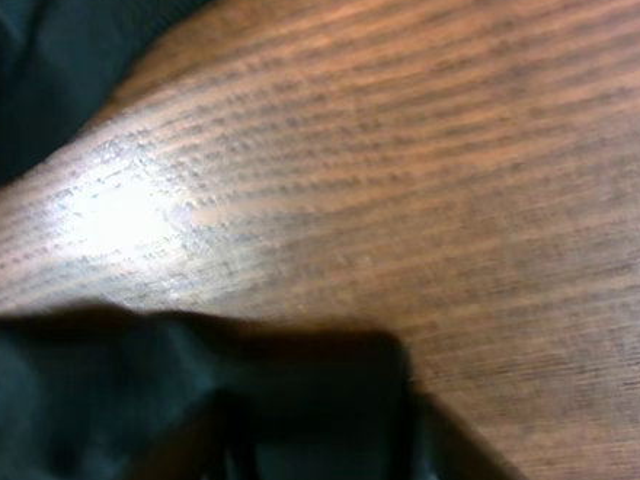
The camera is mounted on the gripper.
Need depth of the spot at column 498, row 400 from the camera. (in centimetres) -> From the viewpoint of this photo, the spot at column 498, row 400 is 9.5 cm away.
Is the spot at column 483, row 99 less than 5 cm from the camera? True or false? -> False.
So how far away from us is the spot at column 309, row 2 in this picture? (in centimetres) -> The spot at column 309, row 2 is at a depth of 8.4 cm.
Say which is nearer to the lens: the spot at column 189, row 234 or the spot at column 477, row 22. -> Of the spot at column 189, row 234 and the spot at column 477, row 22, nearest the camera position is the spot at column 477, row 22.
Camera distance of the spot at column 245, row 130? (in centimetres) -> The spot at column 245, row 130 has a depth from the camera of 9.3 cm.
